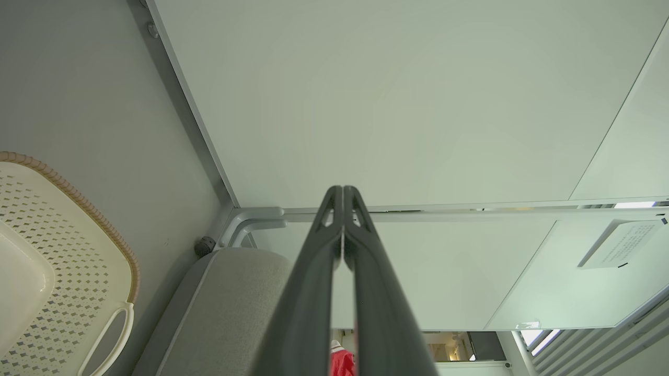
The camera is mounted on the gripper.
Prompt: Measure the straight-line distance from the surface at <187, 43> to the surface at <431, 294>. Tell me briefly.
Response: About 137.4 cm apart.

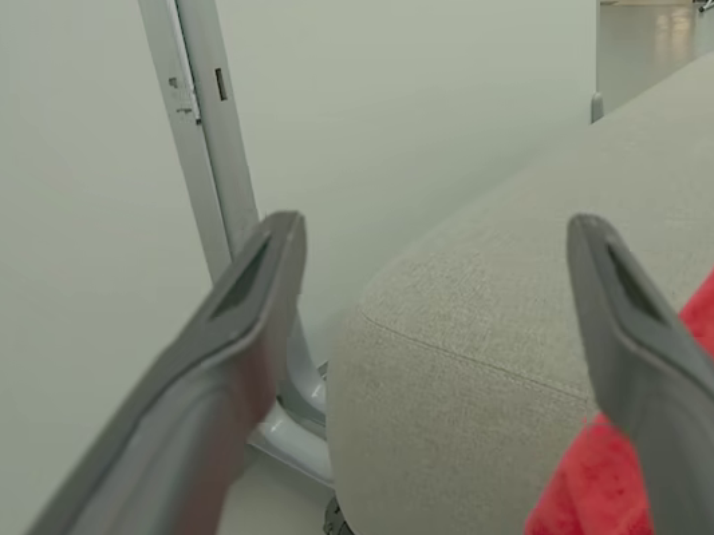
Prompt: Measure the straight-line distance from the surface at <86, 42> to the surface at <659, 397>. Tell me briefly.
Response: About 62.9 cm apart.

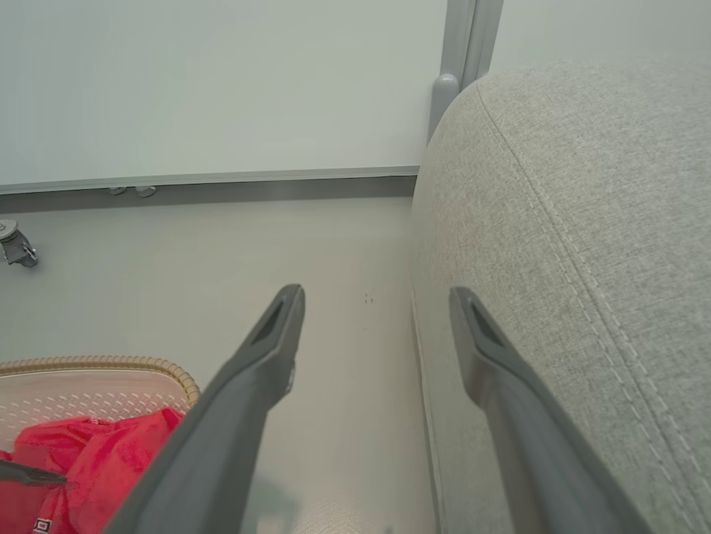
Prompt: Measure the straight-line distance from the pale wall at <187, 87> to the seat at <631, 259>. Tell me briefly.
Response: About 62.4 cm apart.

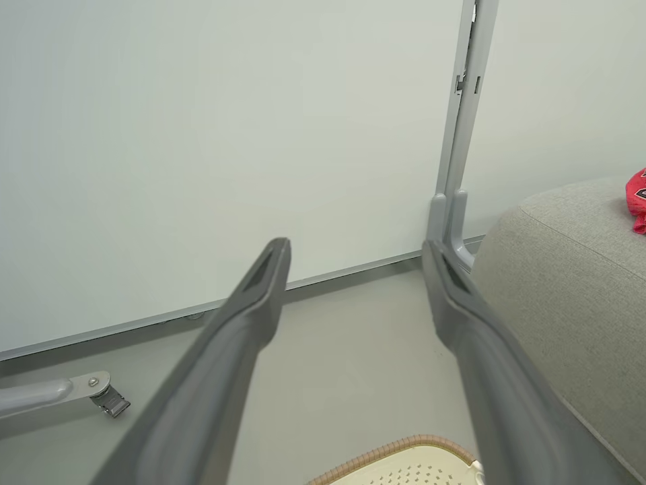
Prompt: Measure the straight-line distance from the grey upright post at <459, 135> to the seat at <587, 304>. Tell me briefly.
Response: About 45.7 cm apart.

